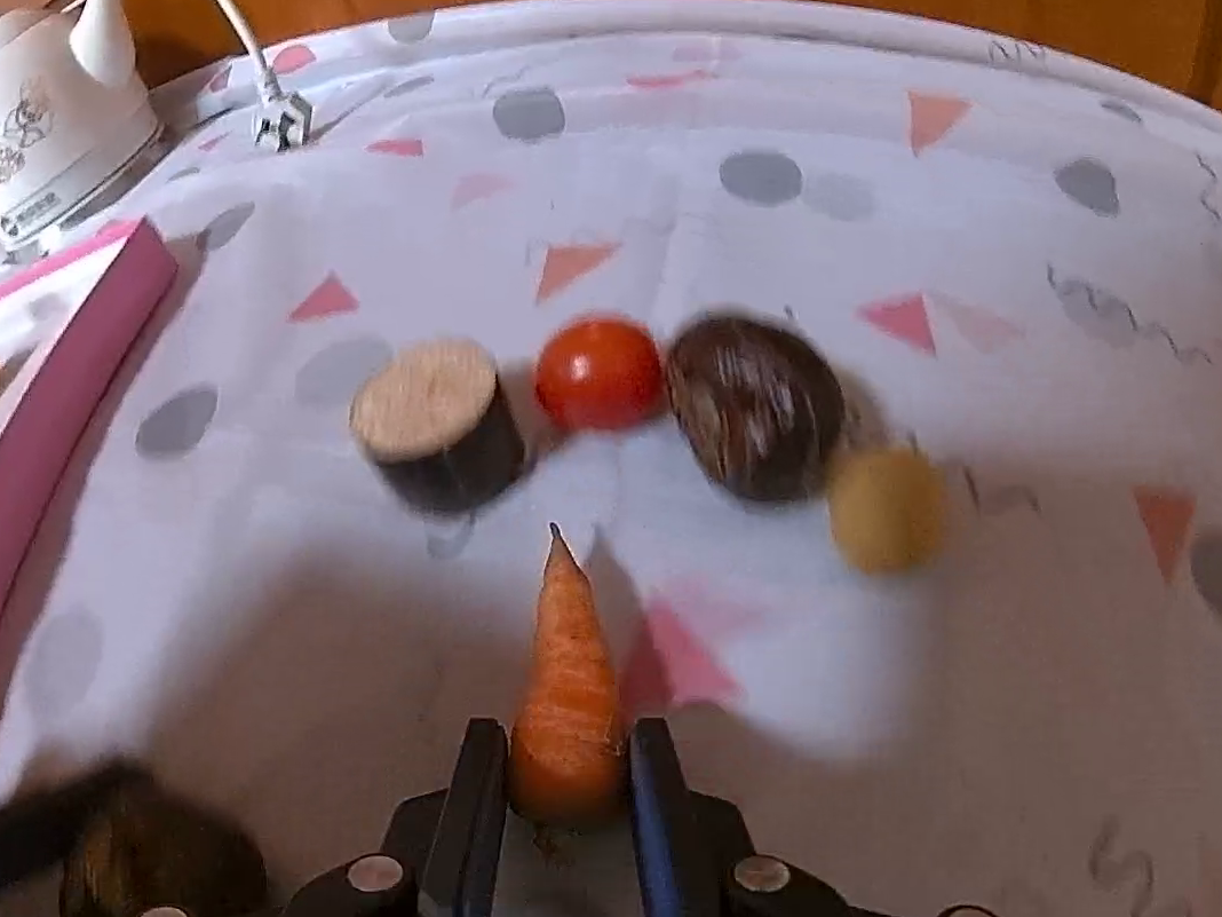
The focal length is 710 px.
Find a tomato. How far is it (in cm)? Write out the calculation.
Pixel: (602, 369)
Edges: (598, 317), (598, 429)
Size in pixels = 429 - 317 = 112 px
Real size: about 2.6 cm
Depth = focal length * real size / size in pixels = 710 * 2.6 / 112 = 16.5 cm
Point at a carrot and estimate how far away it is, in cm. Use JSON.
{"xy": [564, 741], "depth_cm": 11.3}
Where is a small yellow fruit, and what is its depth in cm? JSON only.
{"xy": [888, 503], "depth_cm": 12.8}
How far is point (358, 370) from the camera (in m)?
0.195
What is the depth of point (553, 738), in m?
0.113
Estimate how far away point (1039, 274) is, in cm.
18.3
